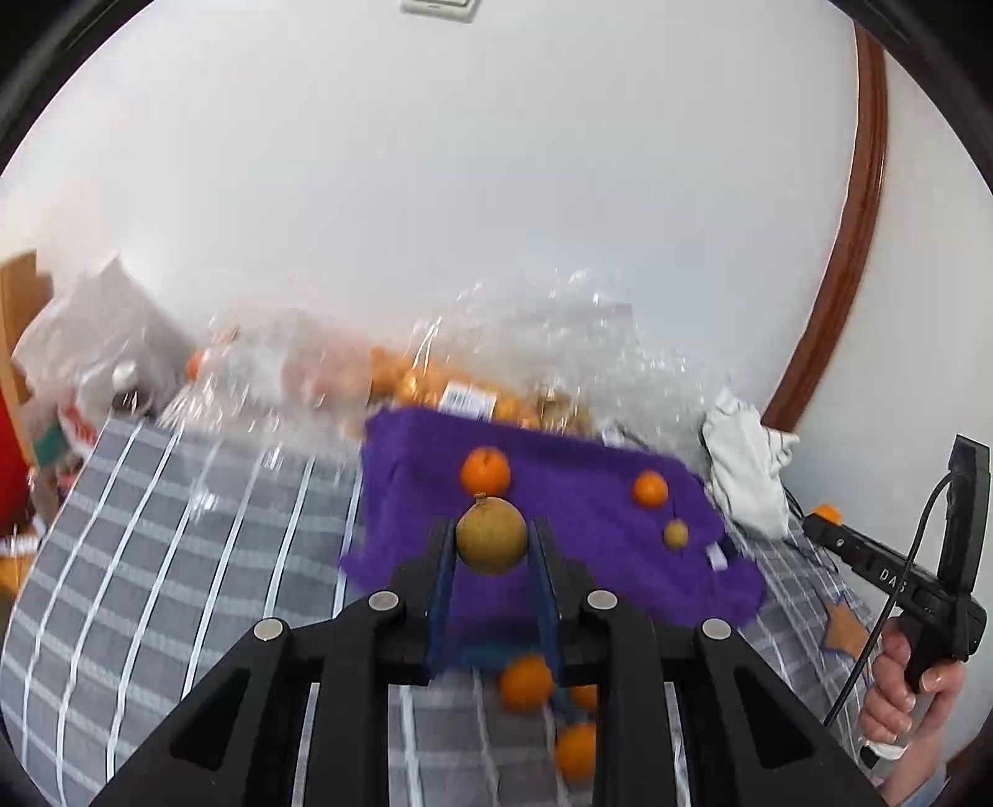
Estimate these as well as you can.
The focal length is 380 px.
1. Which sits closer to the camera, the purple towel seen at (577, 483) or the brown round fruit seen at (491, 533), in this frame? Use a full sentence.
Checking the purple towel seen at (577, 483) against the brown round fruit seen at (491, 533), the one with less depth is the brown round fruit.
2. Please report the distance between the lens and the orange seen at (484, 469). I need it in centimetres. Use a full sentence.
The orange seen at (484, 469) has a depth from the camera of 31.1 centimetres.
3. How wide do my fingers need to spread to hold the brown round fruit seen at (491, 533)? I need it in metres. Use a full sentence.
To fit around the brown round fruit seen at (491, 533), the fingers should spread 0.022 metres.
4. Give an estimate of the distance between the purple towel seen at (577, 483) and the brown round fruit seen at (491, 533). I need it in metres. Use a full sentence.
The segment joining the purple towel seen at (577, 483) and the brown round fruit seen at (491, 533) has a length of 0.288 metres.
